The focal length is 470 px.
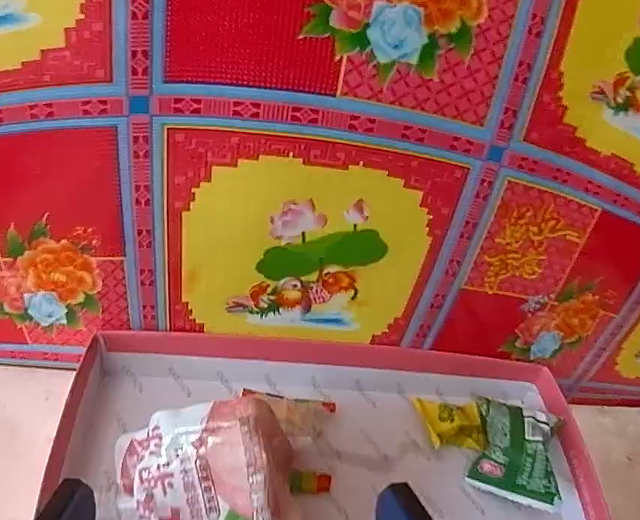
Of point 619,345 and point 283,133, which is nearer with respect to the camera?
point 283,133

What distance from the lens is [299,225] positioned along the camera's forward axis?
0.20 metres

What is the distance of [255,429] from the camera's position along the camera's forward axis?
0.17 meters

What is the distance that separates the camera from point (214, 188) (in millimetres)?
187

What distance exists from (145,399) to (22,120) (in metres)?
0.15

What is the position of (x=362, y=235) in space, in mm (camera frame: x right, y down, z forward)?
(20, -11, 211)

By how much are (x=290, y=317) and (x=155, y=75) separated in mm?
135

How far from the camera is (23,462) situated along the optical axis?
6.97 inches

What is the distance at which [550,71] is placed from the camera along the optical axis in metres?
0.17

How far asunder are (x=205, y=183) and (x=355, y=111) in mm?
67

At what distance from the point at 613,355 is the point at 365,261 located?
0.696 feet

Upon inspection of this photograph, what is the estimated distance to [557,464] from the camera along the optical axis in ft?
0.78

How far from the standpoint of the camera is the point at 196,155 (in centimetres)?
17.8

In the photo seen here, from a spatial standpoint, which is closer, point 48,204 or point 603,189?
point 48,204

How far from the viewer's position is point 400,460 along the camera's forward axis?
228 millimetres

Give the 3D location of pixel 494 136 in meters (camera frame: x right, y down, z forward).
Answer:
(0.076, -0.056, 0.187)

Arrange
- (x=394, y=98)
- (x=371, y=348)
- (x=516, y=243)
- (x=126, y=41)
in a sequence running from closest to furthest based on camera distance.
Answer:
(x=126, y=41) → (x=394, y=98) → (x=516, y=243) → (x=371, y=348)

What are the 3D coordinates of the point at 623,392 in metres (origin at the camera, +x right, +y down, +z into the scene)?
(0.257, 0.089, 0.314)

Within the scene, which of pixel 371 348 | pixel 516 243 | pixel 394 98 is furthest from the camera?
pixel 371 348

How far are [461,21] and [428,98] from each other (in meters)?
0.04

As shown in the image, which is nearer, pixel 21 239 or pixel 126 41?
pixel 126 41

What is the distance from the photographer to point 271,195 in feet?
0.63

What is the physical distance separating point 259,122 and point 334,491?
171mm
